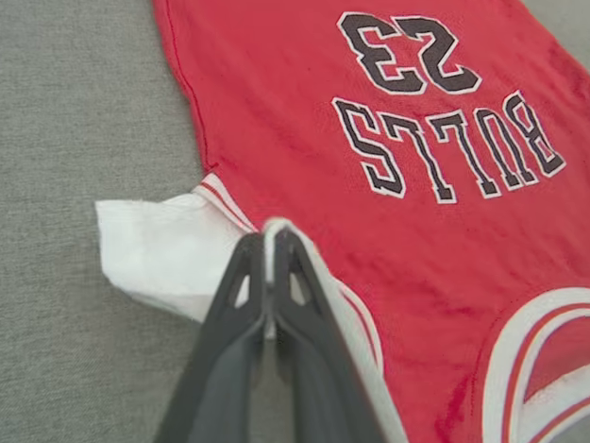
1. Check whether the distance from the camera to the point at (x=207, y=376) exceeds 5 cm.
Yes.
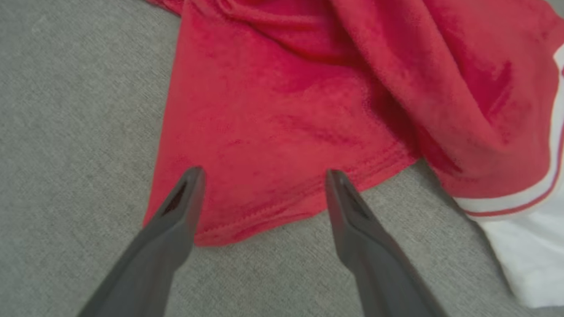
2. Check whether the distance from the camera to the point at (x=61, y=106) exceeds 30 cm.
No.
